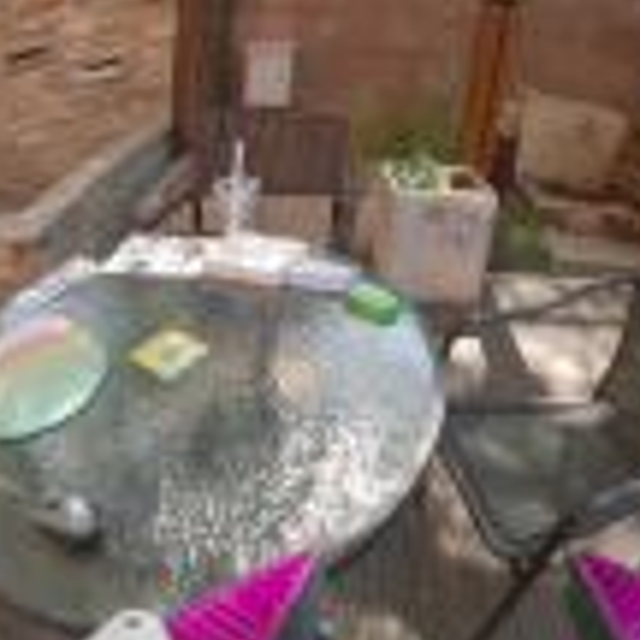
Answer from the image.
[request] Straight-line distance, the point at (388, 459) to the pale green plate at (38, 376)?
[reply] 1.6 ft.
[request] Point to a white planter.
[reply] (423, 228)
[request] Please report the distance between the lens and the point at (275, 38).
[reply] 10.7 ft.
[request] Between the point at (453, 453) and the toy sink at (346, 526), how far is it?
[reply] There isn't a toy sink in this view.
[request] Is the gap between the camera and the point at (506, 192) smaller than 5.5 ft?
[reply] Nope.
